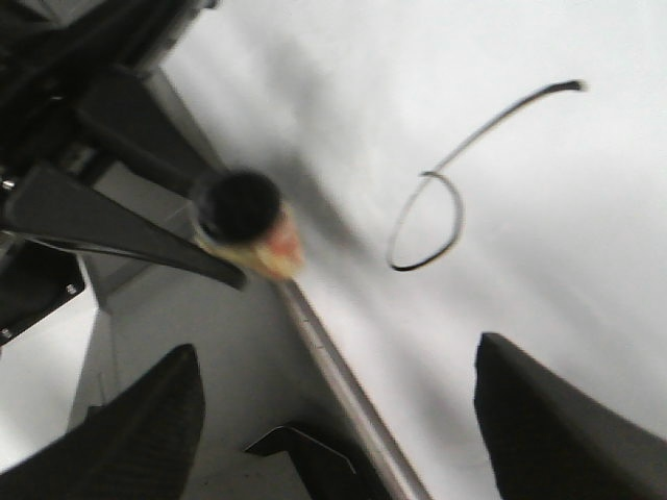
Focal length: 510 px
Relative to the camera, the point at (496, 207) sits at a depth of 19 cm.
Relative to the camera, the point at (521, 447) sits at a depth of 9 cm.
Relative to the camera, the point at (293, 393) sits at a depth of 127 cm.
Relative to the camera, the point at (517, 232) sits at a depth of 18 cm.
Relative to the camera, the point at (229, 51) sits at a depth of 34 cm.
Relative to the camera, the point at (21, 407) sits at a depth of 50 cm.
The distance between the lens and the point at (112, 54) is 16 cm.
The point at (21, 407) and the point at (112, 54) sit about 47 cm from each other.
